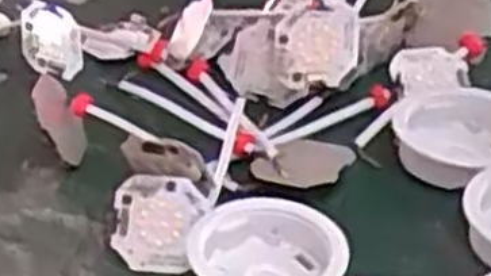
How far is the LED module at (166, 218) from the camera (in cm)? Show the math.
Edges: (113, 207), (210, 207)
True size ~ 4.8 cm
Size in the image = 210 - 113 = 97 px
Focal length ~ 990 px
Depth = focal length * true size / size in the image = 990 * 4.8 / 97 = 49.0 cm
